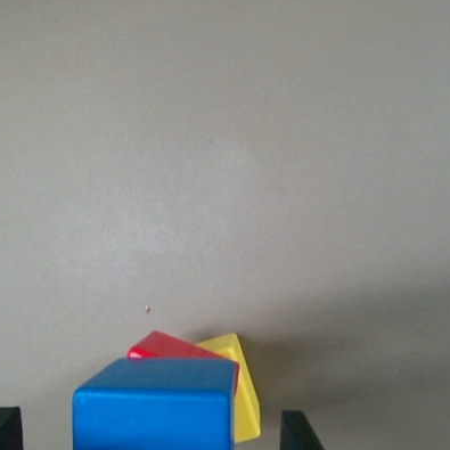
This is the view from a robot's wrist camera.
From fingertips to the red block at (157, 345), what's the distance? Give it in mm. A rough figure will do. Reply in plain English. The red block at (157, 345) is located 50 mm from the end effector's fingertips.
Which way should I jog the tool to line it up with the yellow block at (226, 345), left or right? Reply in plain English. Relative to the end effector, the yellow block at (226, 345) falls on the right.
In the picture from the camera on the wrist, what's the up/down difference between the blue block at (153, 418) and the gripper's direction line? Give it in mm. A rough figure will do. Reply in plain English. In gripper coordinates, the vertical delta from the gripper's pointing axis to the blue block at (153, 418) is 15 mm up.
